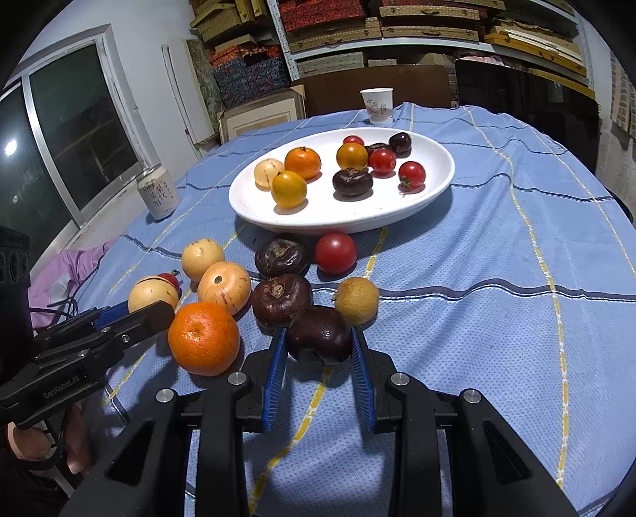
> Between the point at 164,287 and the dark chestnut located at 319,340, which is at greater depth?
That would be the point at 164,287.
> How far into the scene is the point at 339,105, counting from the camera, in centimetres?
I'd say 116.4 centimetres.
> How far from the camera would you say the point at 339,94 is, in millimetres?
The depth is 1120 millimetres.
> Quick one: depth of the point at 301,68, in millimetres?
Around 1098 millimetres.
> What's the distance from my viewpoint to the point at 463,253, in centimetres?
16.4 centimetres or so.
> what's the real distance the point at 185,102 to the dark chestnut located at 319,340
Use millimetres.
Best guess: 1769 millimetres.
